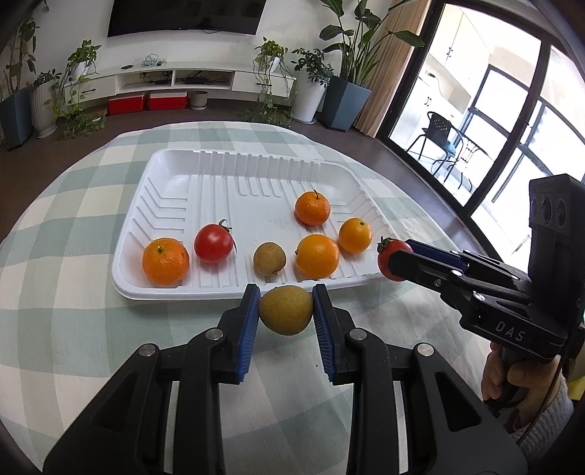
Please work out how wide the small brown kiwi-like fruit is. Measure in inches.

1.1 inches

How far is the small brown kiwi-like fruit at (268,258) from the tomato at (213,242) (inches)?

1.9 inches

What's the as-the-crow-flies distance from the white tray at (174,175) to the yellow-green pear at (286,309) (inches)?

9.8 inches

